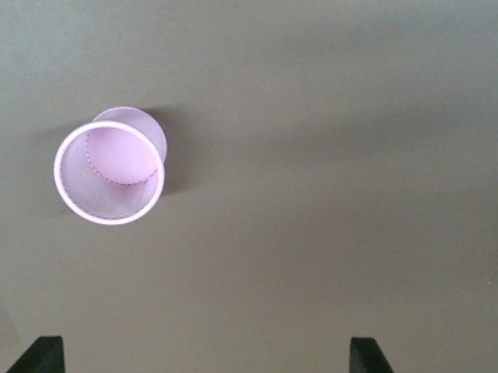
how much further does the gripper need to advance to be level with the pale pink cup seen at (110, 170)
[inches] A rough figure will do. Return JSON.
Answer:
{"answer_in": 13}
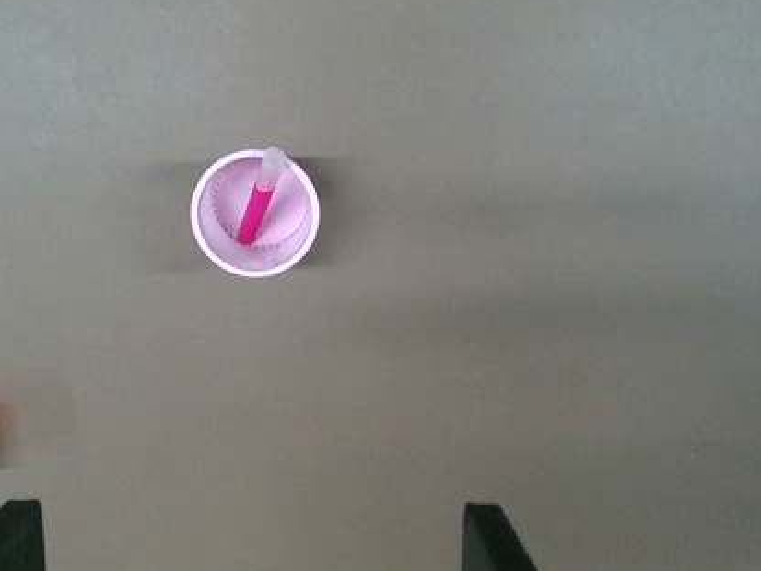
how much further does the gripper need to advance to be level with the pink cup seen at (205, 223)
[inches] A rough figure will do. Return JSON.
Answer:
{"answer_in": 15}
